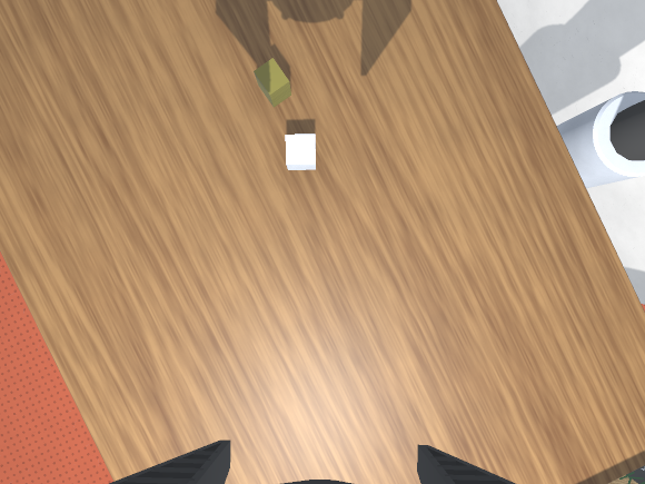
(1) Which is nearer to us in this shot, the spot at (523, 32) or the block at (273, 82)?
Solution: block at (273, 82)
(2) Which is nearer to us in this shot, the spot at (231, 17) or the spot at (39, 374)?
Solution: spot at (231, 17)
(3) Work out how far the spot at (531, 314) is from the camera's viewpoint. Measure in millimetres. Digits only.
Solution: 428
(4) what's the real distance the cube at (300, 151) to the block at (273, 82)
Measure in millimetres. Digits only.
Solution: 73
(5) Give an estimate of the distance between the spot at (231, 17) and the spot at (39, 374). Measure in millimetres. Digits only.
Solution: 1389
